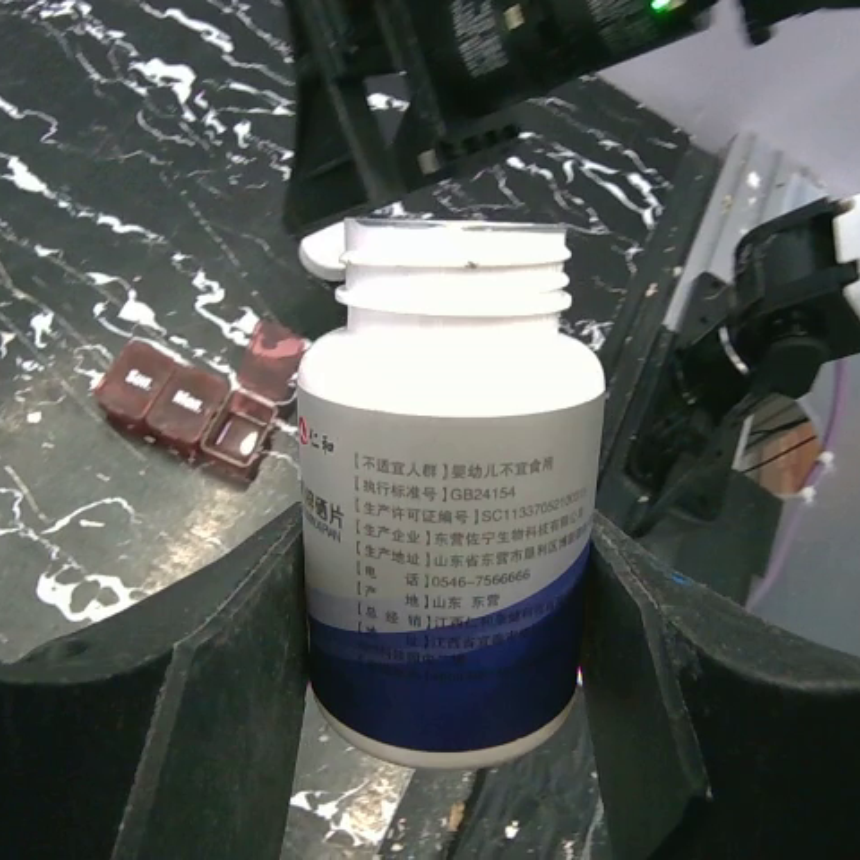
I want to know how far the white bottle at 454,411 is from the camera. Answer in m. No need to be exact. About 0.09 metres from the camera.
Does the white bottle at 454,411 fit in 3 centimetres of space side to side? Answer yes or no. no
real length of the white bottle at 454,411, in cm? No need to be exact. It's 8 centimetres long.
